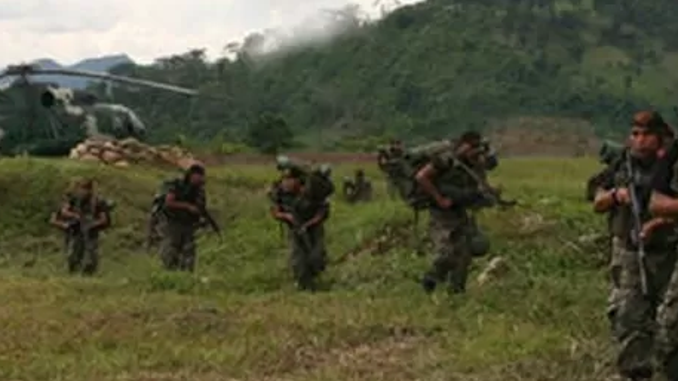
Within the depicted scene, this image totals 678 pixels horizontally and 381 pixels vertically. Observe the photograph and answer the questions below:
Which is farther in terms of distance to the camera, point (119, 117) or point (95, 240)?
point (119, 117)

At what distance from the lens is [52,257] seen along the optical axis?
83.1 ft

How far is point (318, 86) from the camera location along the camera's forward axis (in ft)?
225

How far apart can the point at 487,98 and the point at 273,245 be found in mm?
44254

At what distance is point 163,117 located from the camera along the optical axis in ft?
227

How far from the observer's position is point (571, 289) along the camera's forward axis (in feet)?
49.7

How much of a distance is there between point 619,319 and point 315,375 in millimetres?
2258

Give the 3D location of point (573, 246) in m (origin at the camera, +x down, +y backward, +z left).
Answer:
(0.70, -18.66, -2.90)

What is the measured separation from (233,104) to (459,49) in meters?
11.7

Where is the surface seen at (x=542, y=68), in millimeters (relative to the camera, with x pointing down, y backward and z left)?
(-5866, -72866, -9801)

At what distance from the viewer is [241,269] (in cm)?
2141

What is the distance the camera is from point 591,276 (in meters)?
17.2

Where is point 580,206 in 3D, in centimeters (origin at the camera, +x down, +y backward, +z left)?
(25, -2297, -368)

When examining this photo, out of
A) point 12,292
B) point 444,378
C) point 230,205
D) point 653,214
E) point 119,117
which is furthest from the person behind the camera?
point 119,117

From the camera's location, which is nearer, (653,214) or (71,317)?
(653,214)

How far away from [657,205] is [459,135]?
7180 mm

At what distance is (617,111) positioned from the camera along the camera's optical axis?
65.7 meters

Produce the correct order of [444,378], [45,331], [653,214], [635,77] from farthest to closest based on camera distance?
[635,77]
[45,331]
[444,378]
[653,214]

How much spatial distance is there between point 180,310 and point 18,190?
45.7ft

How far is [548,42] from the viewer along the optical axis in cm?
7844

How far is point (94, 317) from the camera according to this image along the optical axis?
13888 millimetres

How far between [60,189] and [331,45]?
1528 inches

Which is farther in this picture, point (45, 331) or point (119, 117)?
point (119, 117)
